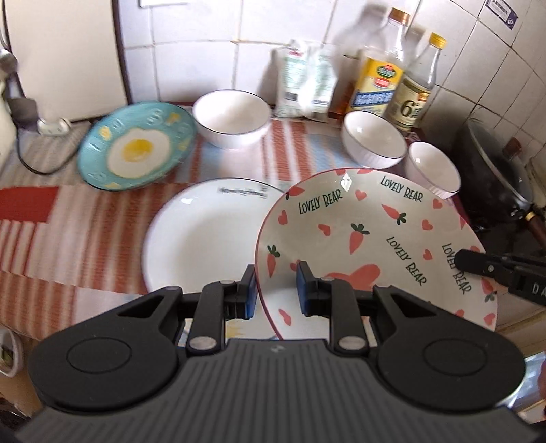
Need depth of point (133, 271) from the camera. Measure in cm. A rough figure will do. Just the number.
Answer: 27
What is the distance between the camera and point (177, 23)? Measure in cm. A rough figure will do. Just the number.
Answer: 32
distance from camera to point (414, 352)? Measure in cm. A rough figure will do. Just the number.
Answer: 5
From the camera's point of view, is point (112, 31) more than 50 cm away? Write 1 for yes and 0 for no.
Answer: 0
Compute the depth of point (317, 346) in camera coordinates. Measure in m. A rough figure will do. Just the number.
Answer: 0.06
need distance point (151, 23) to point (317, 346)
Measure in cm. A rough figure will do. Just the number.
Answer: 48
